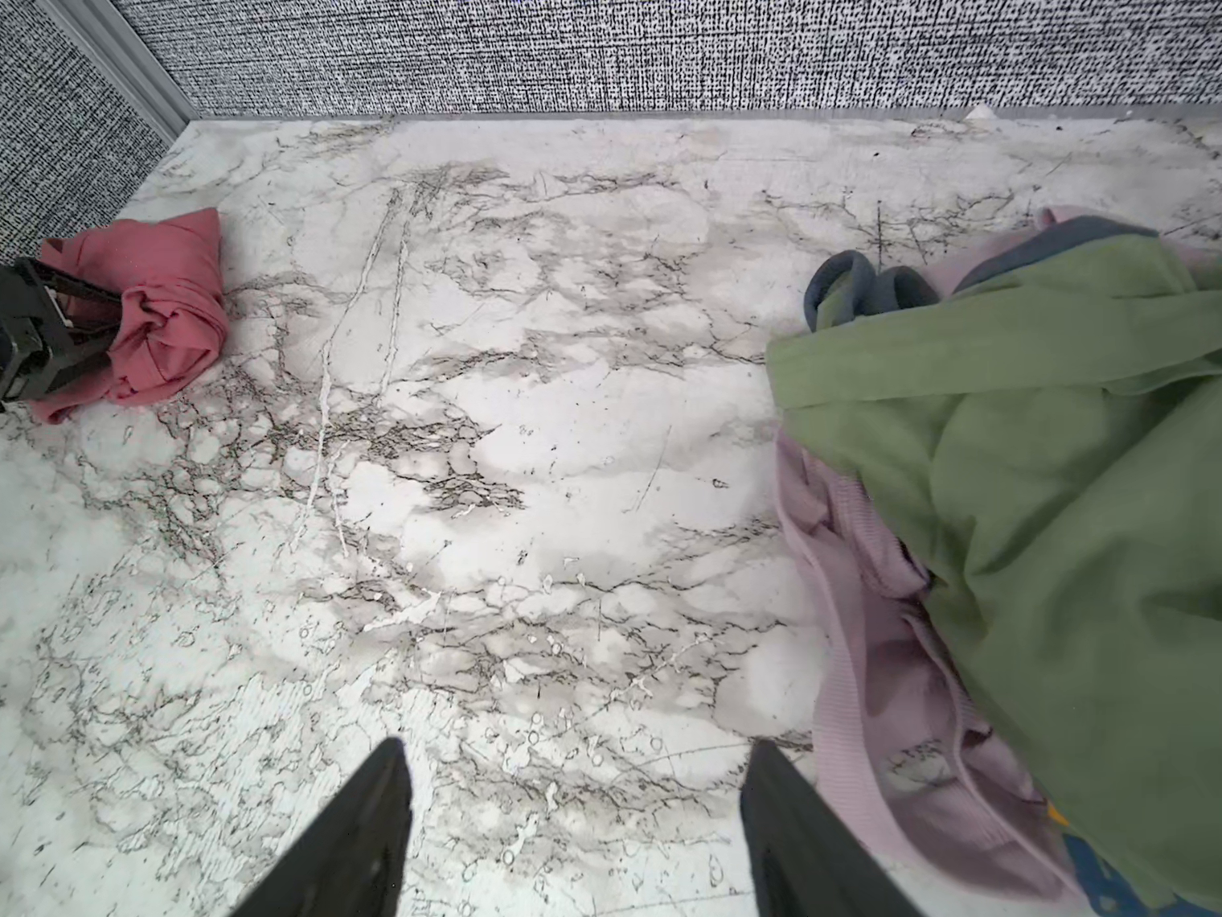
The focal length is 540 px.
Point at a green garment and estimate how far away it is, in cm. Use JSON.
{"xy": [1140, 531], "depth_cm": 16.0}
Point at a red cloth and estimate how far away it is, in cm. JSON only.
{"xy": [159, 263], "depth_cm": 41.2}
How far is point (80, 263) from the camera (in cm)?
43.4
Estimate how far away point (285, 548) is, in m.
0.34
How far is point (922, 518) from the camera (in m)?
0.20
